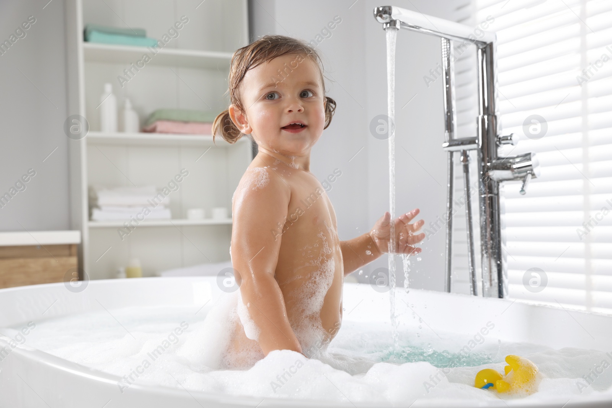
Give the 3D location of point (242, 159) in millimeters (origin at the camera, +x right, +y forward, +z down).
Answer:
(-283, 2354, -199)

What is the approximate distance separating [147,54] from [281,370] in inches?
77.0

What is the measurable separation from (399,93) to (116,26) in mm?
1293

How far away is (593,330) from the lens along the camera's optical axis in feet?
3.04

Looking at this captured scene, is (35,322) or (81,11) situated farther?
(81,11)

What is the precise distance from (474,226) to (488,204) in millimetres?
730

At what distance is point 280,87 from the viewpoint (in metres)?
0.93

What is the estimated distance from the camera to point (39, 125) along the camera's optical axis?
7.42 ft

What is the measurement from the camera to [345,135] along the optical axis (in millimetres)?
2402

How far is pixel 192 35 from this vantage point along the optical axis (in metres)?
2.52

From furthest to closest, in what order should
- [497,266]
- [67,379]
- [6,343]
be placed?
[497,266] > [6,343] > [67,379]

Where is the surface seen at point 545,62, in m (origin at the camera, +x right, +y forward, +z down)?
(0.72, 1.58, -0.43)

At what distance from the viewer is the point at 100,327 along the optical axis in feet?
4.54

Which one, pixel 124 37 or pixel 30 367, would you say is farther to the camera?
pixel 124 37

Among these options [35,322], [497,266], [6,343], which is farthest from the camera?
[35,322]

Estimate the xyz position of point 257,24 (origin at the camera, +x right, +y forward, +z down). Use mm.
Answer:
(-218, 2391, -815)

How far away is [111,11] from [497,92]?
1867mm

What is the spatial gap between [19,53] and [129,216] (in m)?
0.86

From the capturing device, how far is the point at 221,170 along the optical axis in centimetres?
255

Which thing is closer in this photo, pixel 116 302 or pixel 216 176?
pixel 116 302

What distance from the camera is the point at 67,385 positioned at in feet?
1.85

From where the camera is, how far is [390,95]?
1100 millimetres

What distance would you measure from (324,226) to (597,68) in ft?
3.21
